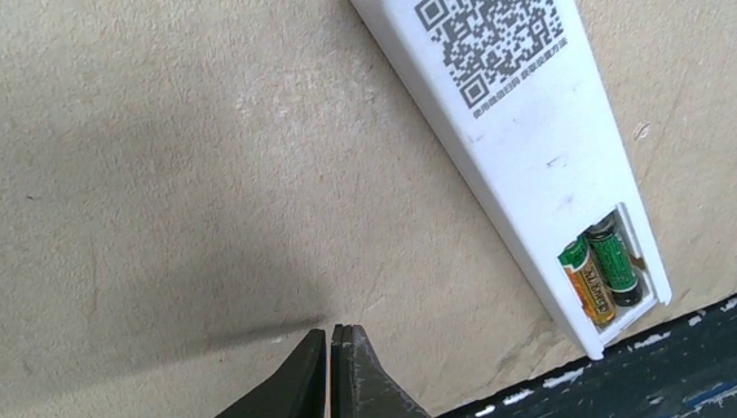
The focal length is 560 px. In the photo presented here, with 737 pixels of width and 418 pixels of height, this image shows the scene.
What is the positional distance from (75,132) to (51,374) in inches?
2.45

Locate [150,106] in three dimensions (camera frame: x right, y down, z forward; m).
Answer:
(-0.044, -0.020, 0.112)

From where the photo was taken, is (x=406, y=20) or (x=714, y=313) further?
(x=714, y=313)

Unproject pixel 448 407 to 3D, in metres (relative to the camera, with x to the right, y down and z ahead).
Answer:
(0.029, 0.073, 0.202)

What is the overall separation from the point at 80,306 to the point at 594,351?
153mm

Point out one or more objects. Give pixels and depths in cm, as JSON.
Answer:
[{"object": "white remote control", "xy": [510, 108], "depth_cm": 12.0}]

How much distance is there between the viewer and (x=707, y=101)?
0.177 m

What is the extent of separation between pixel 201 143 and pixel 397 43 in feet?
0.152

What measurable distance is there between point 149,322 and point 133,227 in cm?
2.7

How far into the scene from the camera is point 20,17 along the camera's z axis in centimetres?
9.7

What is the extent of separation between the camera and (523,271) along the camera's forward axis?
0.168 m

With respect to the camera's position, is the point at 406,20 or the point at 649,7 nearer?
the point at 406,20

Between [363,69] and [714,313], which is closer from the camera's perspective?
[363,69]

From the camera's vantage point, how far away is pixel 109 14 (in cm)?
10.2

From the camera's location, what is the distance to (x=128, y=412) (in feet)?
0.476

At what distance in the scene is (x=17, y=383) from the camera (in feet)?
0.421

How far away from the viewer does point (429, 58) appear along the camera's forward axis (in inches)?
4.24

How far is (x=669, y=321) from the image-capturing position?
9.33 inches
